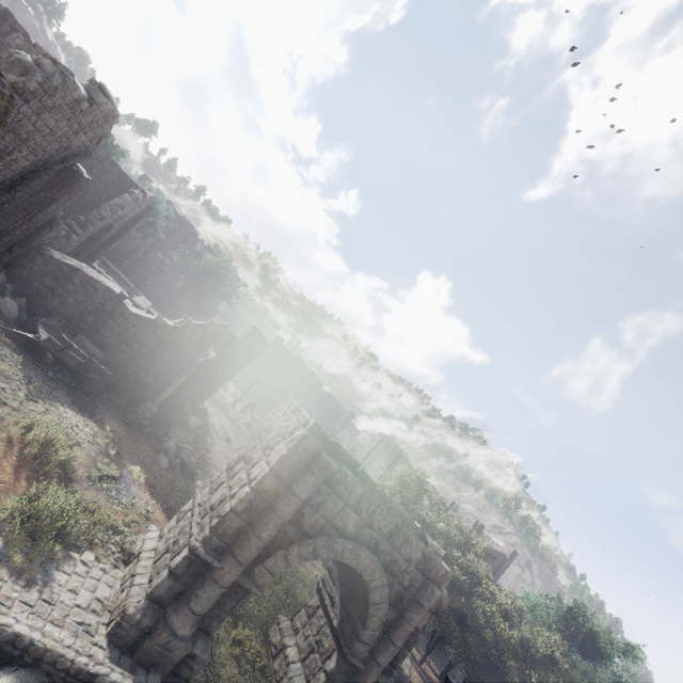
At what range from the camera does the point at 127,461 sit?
12.4 m

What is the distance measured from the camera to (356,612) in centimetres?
1005

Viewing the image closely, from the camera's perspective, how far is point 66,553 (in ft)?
25.8

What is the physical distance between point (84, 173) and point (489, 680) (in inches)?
1192

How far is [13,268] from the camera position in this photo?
45.8ft

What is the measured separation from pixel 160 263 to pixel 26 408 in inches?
1420

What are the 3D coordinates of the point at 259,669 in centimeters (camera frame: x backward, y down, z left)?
(-1010, 971, 241)

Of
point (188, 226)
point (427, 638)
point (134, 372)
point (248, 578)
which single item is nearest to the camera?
point (248, 578)

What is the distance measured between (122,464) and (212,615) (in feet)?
21.0

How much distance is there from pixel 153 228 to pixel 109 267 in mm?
15875

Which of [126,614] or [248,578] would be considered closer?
[126,614]

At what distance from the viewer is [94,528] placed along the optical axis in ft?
29.3

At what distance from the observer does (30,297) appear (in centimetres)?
1434

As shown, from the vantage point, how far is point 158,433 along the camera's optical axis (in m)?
16.4

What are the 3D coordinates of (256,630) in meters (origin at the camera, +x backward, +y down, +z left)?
(-11.24, 9.50, 2.79)

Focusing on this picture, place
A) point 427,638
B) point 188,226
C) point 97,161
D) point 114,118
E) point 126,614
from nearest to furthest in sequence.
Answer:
point 126,614, point 114,118, point 97,161, point 427,638, point 188,226

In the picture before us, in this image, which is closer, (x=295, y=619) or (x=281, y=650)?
(x=281, y=650)

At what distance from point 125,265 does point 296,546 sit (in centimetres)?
3957

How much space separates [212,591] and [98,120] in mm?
13977

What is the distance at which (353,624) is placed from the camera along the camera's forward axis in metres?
9.92

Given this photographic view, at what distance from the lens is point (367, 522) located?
370 inches

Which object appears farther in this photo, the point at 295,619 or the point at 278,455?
the point at 295,619

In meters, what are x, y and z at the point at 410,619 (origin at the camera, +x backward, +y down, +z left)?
(-9.96, 8.11, -2.01)
